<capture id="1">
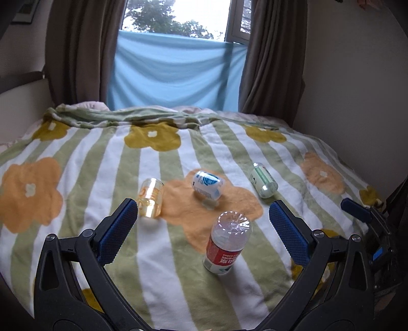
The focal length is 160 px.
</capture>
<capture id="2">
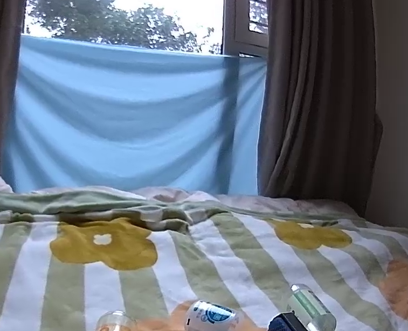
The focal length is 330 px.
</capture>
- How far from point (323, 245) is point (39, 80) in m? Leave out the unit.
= 1.131
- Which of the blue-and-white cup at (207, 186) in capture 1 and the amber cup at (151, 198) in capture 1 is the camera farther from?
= blue-and-white cup
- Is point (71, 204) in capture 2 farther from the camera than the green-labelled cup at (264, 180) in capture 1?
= yes
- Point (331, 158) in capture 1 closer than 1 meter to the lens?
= yes
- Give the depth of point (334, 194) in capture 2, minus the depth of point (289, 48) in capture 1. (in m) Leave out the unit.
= 0.513
